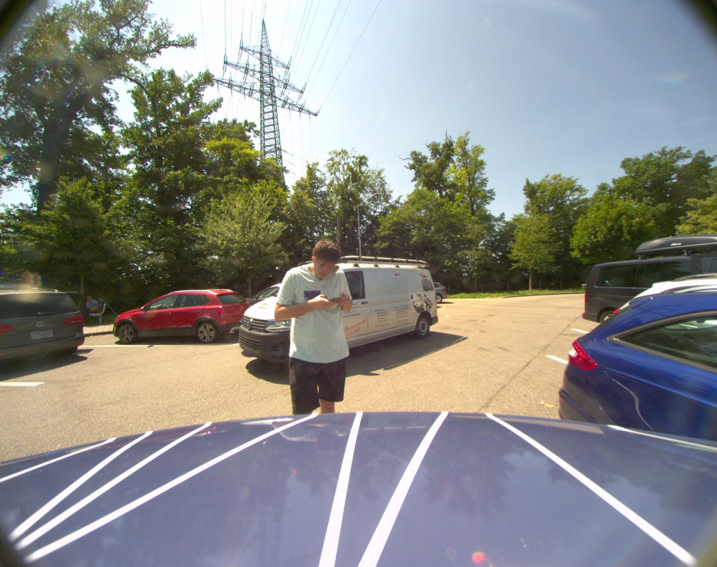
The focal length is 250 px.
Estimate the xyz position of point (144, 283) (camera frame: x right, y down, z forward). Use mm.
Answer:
(-15795, -167, 18493)

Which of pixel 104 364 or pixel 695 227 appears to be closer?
pixel 104 364

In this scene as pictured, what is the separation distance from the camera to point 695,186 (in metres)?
43.5

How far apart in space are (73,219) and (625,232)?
39.8m

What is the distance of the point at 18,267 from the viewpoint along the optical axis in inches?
608

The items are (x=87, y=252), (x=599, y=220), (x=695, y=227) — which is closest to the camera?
(x=87, y=252)

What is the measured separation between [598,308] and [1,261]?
29528mm

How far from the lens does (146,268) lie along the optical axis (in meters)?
21.8

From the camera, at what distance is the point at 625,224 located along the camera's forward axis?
77.4ft

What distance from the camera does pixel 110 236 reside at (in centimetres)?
1247

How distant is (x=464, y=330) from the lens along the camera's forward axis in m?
8.34

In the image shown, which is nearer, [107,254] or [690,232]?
[107,254]

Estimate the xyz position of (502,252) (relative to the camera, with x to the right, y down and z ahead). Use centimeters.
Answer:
(1876, -450, 3314)

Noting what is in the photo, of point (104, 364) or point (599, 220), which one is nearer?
point (104, 364)

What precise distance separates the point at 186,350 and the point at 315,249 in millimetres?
18032

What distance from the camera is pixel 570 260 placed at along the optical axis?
38.2 metres

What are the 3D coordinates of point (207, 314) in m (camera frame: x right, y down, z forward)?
(-4.14, 0.76, 6.84)

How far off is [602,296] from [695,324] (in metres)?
6.88

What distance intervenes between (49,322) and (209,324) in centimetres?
291

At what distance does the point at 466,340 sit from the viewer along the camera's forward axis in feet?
23.0

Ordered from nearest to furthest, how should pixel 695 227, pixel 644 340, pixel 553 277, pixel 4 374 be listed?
pixel 644 340
pixel 4 374
pixel 695 227
pixel 553 277

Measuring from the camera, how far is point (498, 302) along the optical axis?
17.8 m

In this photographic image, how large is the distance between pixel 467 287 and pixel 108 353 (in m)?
33.8
